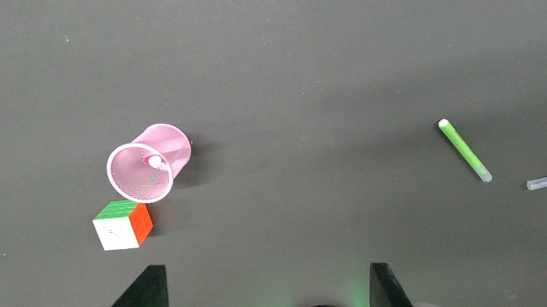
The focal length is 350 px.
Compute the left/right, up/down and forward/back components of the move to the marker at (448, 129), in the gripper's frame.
Move the gripper 24 cm right, 7 cm up and 36 cm forward.

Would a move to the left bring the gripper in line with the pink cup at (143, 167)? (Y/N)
Y

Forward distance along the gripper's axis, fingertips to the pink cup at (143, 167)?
37 cm more.

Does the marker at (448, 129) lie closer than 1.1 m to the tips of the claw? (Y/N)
Y

